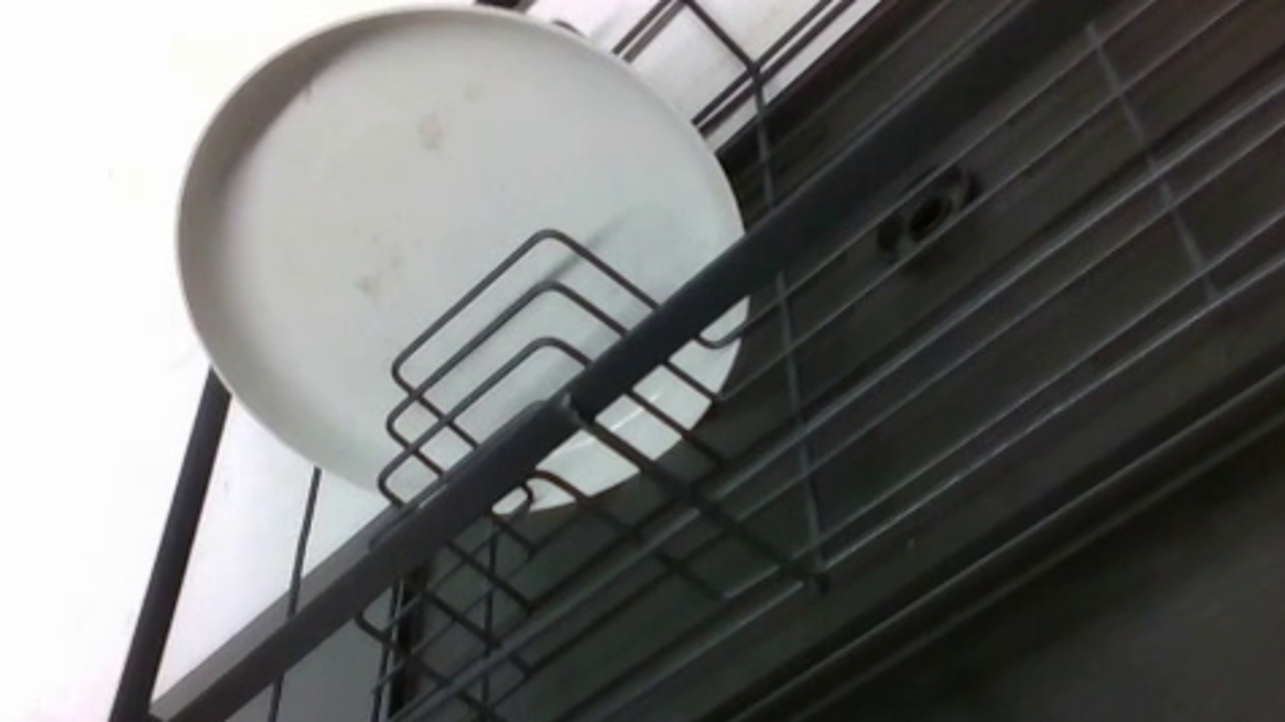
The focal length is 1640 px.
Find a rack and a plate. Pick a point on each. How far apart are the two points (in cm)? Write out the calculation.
Rack: at (1102, 179), depth ~ 47.9 cm
Plate: at (404, 147), depth ~ 52.2 cm
Offset in the image plane ~ 20.9 cm
Depth offset = 52.2 - 47.9 = 4.3 cm
Total distance = sqrt(offset in the image plane**2 + depth offset**2) = sqrt(20.9**2 + 4.3**2) = 21.3 cm
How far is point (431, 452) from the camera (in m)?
0.59
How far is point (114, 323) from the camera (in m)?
0.75
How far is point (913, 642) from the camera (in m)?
0.45
